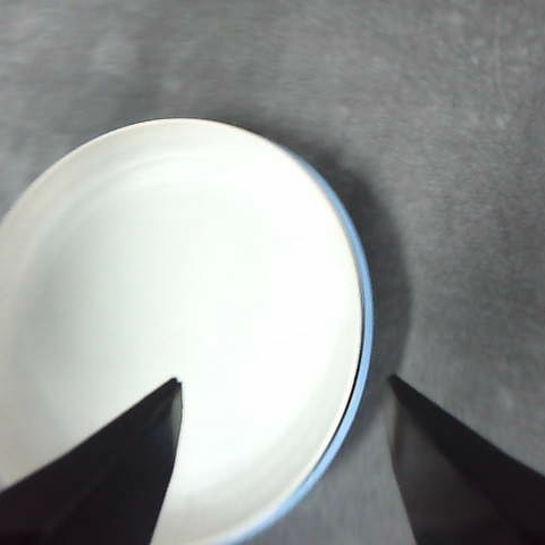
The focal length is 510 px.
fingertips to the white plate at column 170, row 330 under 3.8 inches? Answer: no
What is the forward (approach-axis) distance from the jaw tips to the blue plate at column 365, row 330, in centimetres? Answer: 7.4 centimetres more.
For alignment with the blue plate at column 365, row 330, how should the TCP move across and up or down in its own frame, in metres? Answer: The alignment correction needed for the blue plate at column 365, row 330 in the gripper's frame is 0.032 metres to the right and 0.022 metres down.
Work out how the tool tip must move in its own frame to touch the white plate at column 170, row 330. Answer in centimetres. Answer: It's 5.6 centimetres to the left, 5.0 centimetres down and 12.6 centimetres forward.
